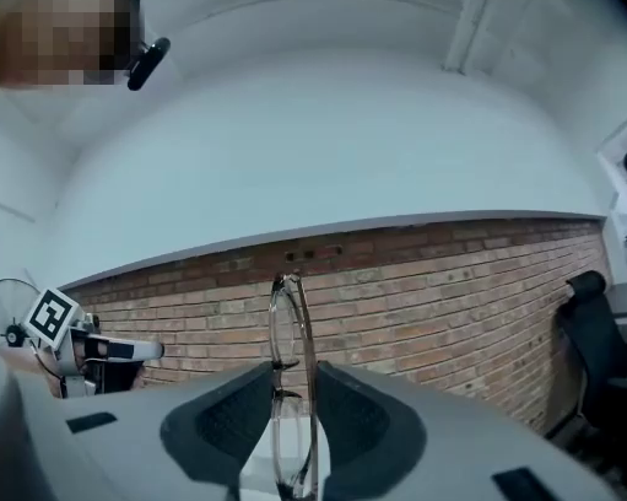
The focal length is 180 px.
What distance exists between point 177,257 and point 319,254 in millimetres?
607

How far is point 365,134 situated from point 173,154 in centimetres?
96.9

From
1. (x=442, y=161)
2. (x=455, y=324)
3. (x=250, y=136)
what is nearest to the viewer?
(x=455, y=324)

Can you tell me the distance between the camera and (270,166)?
71.0 centimetres

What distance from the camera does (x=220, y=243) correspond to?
0.64 metres

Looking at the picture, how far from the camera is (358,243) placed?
28.99 inches

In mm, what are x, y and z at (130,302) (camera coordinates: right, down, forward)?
(-980, 259, 703)

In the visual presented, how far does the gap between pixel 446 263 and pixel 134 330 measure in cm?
152.1

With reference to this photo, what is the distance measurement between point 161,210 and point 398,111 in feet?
4.08

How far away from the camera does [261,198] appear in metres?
0.66

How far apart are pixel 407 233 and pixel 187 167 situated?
3.439 feet

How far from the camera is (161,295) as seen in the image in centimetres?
70.8

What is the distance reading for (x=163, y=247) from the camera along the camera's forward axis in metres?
0.63

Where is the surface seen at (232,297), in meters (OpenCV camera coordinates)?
(-0.328, 0.189, 0.691)

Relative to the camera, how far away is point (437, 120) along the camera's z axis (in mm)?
789

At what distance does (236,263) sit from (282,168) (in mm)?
431

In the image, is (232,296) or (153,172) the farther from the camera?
(153,172)

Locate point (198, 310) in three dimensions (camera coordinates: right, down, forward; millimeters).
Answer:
(-494, 249, 680)

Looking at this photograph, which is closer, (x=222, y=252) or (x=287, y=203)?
(x=287, y=203)

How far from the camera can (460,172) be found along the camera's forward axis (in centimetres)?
67.9

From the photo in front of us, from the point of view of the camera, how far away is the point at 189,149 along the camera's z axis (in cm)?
79.1

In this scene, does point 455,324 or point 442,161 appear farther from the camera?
point 442,161

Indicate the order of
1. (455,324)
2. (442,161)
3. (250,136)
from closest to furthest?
(455,324)
(442,161)
(250,136)
